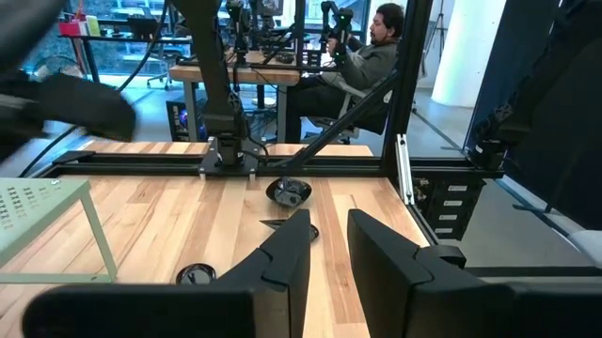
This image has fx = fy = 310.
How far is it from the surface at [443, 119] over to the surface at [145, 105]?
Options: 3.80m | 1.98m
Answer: 3.80m
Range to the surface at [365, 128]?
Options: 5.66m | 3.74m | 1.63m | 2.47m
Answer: 2.47m
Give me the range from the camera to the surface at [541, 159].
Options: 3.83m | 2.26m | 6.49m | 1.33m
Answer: 2.26m
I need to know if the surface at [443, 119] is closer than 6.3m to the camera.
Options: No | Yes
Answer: Yes
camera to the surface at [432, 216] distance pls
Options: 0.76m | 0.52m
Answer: 0.76m
